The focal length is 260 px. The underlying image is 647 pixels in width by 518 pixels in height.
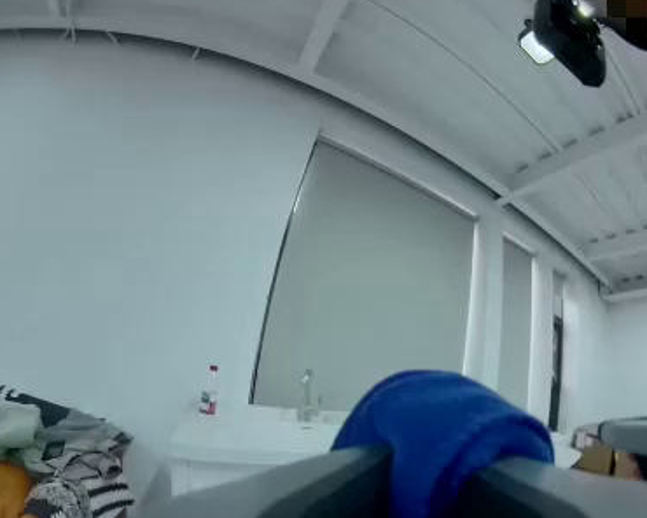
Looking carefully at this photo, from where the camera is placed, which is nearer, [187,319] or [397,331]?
[187,319]

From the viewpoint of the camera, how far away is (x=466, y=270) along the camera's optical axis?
2049 mm

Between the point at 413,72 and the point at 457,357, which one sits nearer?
the point at 413,72

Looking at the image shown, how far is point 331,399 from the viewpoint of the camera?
4.780 ft

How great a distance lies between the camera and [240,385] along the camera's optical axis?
1194 mm

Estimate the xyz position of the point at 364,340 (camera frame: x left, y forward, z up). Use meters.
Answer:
(-0.247, 1.614, -0.515)

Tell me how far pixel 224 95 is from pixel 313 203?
893mm

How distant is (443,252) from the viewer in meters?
2.017

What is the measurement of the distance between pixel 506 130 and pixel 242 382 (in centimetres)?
242.5

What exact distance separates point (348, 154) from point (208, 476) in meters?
2.001

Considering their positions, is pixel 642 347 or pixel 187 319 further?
pixel 642 347

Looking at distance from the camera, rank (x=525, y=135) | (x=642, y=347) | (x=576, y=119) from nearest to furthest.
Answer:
1. (x=576, y=119)
2. (x=525, y=135)
3. (x=642, y=347)

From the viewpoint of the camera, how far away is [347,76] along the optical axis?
168.1 centimetres

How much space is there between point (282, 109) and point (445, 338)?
1.980 metres

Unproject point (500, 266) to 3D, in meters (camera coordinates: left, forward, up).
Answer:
(-1.543, 1.983, -0.018)

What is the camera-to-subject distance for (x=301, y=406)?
1.164m

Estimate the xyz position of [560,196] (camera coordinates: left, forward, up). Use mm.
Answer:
(-2273, 1963, 757)

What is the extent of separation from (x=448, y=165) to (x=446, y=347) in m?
1.533

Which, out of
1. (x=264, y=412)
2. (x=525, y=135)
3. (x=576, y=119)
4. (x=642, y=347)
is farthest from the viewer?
(x=642, y=347)

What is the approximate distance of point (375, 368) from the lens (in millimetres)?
1584

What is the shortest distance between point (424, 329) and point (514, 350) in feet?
3.964

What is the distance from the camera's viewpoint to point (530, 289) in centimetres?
231.9

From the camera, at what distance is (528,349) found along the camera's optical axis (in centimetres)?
207.3
